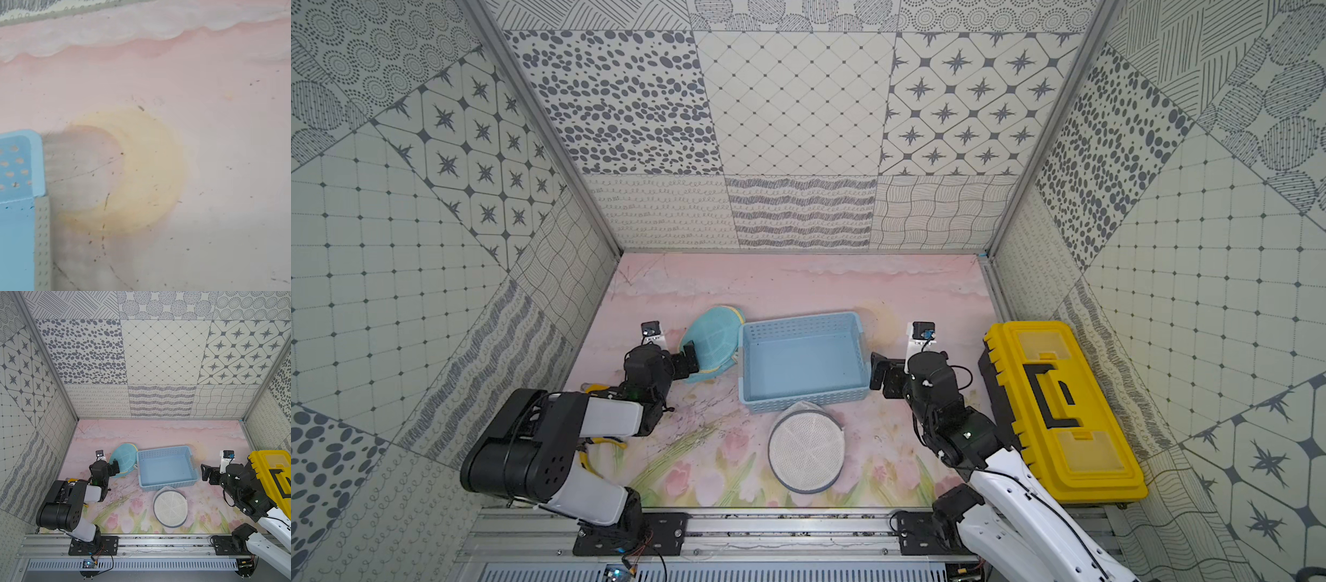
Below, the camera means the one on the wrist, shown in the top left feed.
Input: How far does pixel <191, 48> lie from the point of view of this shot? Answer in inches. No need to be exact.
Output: approximately 18in
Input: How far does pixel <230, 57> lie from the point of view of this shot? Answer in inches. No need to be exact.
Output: approximately 18in
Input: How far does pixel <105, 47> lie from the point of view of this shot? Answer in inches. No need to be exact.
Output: approximately 19in
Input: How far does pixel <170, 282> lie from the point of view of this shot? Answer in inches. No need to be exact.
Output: approximately 12in
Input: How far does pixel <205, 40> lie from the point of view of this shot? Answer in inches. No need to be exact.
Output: approximately 19in
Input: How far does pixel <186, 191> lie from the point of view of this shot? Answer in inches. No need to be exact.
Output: approximately 14in
